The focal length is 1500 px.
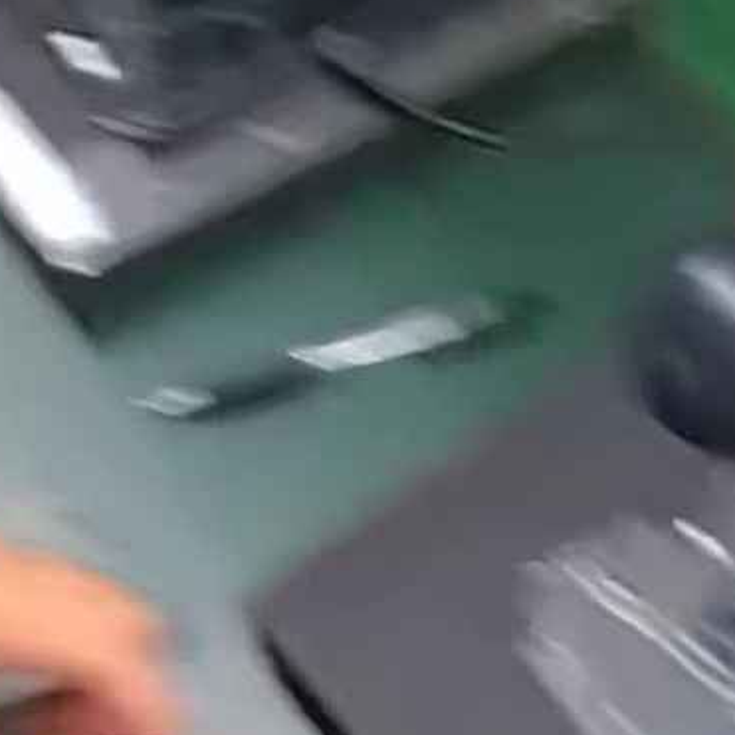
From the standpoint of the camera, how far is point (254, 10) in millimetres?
547

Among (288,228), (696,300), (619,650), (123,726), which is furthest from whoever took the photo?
(288,228)

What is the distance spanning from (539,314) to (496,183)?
52 millimetres

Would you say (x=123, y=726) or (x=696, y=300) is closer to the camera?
(x=123, y=726)

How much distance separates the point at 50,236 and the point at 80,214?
0.043 ft

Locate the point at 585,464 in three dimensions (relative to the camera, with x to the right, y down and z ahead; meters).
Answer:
(0.066, 0.030, 0.454)

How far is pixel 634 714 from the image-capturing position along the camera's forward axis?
16.02 inches

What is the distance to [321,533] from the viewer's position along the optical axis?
1.509 ft

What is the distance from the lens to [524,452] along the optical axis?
0.465 meters

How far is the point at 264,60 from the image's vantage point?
0.546m

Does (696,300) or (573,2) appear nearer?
(696,300)

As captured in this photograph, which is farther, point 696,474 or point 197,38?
point 197,38

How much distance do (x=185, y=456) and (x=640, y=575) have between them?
152 millimetres

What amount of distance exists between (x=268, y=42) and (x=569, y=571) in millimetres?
233

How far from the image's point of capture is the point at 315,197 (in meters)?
0.528

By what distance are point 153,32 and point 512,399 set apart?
200 mm

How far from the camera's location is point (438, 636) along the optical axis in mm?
425

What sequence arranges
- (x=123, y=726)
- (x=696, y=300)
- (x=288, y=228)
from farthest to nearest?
(x=288, y=228), (x=696, y=300), (x=123, y=726)

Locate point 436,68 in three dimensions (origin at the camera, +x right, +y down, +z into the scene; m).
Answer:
(0.025, -0.106, 0.532)

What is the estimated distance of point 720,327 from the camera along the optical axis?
1.530 feet

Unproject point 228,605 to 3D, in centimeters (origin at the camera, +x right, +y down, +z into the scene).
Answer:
(-4.1, 7.1, 44.9)

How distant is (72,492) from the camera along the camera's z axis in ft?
1.564

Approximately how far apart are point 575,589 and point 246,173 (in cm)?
19.6
